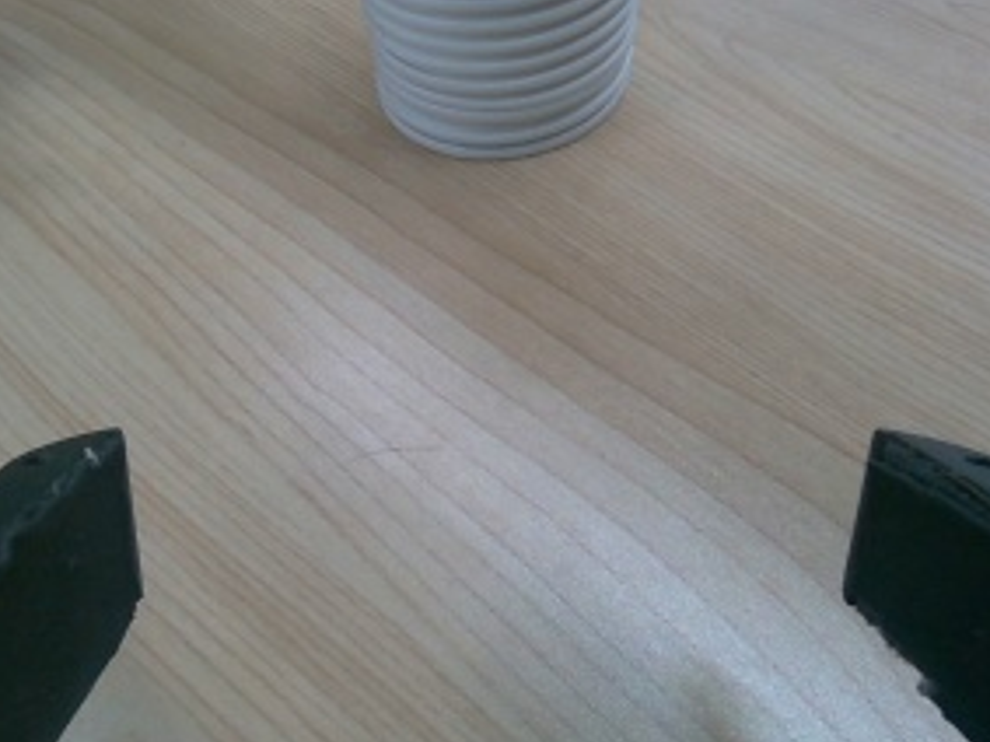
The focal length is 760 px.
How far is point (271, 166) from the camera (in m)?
0.216
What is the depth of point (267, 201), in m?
0.209
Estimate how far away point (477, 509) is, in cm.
15.5
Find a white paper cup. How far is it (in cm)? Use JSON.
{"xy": [501, 64], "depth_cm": 18.0}
